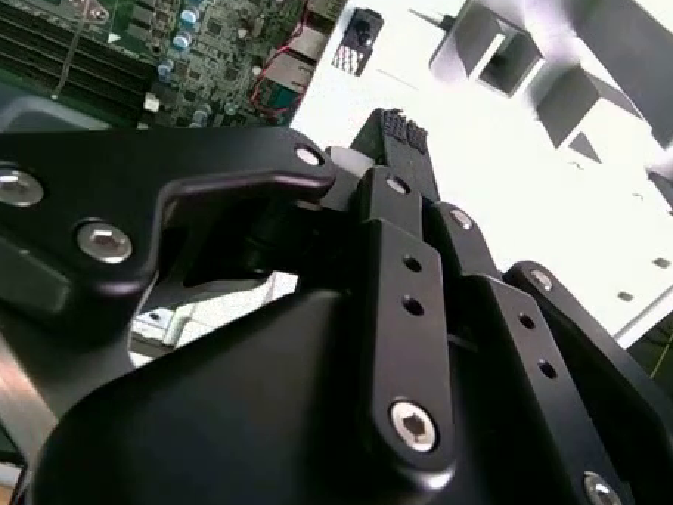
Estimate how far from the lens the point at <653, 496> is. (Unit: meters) Approximately 0.094 meters
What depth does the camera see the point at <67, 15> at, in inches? Approximately 12.4 inches
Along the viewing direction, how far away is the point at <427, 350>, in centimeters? Approximately 8.3 centimeters
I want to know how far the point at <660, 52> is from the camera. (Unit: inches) Approximately 9.9 inches
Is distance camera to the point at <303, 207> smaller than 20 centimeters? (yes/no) Yes
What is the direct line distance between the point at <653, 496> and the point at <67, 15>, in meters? Approximately 0.341 meters
